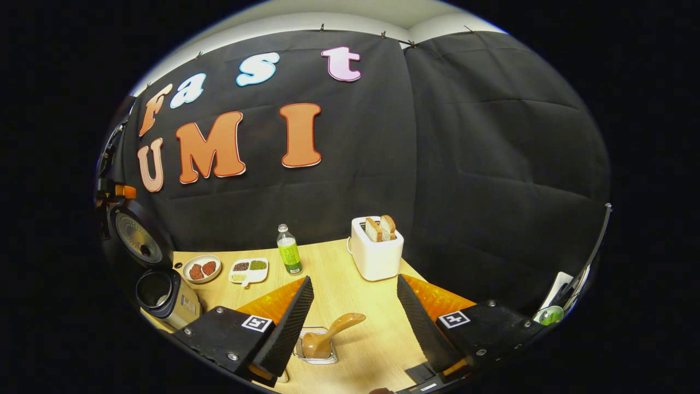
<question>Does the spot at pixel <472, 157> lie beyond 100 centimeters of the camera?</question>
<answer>Nope.</answer>
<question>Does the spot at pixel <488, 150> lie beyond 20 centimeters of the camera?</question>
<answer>Yep.</answer>
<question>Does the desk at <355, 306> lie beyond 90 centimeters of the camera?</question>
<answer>Nope.</answer>
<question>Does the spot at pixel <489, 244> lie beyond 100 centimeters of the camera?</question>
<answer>Nope.</answer>
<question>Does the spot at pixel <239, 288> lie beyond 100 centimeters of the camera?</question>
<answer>Nope.</answer>
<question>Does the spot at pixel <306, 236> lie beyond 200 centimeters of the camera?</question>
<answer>Nope.</answer>
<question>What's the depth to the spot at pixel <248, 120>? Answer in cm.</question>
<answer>From the lens, the spot at pixel <248, 120> is about 55.6 centimeters away.</answer>
